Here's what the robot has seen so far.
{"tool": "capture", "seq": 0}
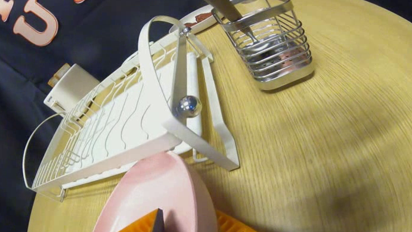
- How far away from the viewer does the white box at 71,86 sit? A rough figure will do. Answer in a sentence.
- The depth is 521 mm.
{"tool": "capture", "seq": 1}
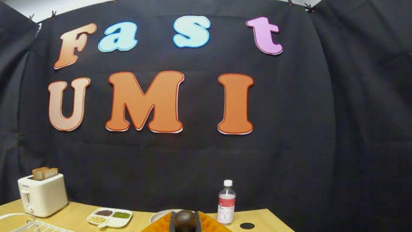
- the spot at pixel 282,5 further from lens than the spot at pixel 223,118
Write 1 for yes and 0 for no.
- 1
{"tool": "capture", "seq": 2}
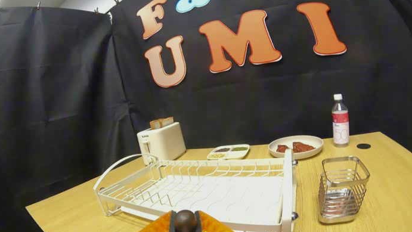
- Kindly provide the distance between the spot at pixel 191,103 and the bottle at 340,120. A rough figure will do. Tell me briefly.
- About 697 mm.
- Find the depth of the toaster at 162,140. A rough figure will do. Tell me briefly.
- 679 mm from the camera.
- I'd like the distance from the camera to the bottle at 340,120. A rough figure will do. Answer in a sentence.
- It's 520 mm away.
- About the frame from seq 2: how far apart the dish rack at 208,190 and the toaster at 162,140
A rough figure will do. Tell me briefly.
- Close to 334 mm.
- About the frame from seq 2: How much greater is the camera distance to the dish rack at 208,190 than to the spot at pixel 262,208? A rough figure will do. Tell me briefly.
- 106 mm, approximately.
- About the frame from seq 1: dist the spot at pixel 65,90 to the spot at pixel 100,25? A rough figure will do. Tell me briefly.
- About 458 mm.
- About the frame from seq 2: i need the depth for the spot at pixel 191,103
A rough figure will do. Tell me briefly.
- Maybe 993 mm.
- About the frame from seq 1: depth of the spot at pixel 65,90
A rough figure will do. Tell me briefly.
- Somewhere near 791 mm.
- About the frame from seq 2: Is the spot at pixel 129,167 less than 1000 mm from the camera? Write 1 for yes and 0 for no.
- 1
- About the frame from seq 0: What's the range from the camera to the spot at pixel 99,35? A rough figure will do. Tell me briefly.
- Approximately 666 mm.
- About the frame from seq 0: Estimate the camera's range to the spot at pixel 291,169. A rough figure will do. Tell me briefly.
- Somewhere near 137 mm.
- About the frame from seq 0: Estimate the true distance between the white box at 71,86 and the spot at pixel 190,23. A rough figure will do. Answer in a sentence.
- It's about 435 mm.
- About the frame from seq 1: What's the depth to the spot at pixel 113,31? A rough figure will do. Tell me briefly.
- Depth: 860 mm.
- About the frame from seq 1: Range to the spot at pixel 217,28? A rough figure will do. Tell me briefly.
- Approximately 892 mm.
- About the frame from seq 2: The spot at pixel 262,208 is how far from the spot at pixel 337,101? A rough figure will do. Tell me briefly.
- 479 mm
